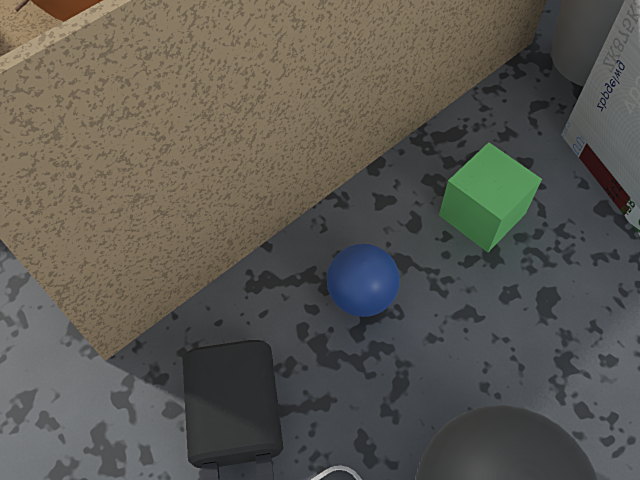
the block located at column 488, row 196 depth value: 31.9cm
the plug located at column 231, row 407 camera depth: 28.0cm
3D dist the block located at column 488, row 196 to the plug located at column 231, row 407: 15.0cm
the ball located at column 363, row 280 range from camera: 29.8cm
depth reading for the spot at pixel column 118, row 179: 23.4cm
